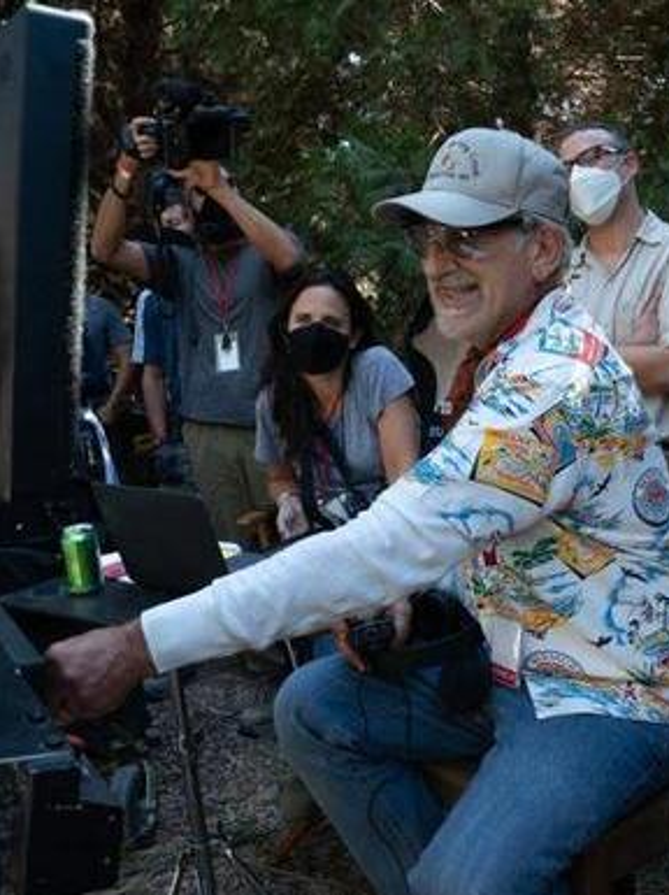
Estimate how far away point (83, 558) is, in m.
2.381
